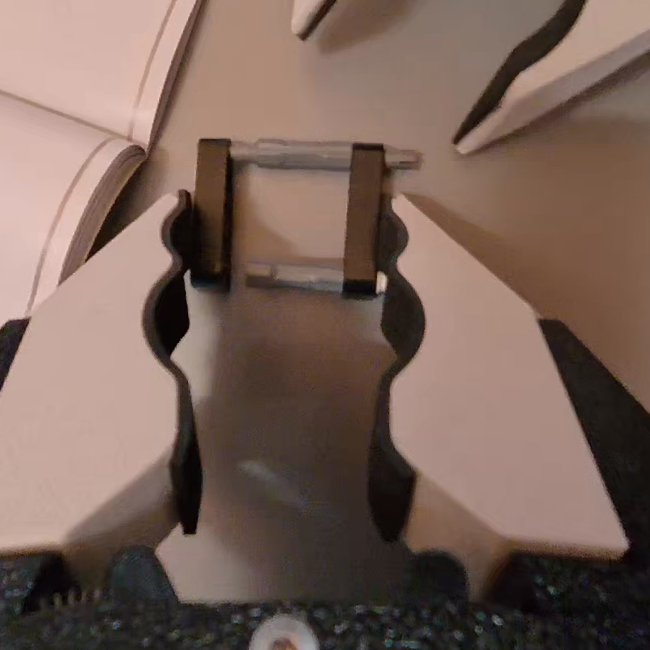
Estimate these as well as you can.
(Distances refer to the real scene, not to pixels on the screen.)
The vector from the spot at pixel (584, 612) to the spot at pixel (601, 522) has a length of 1 centimeter.
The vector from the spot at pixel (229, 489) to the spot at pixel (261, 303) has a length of 5 centimeters.
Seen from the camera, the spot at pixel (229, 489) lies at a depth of 16 centimeters.
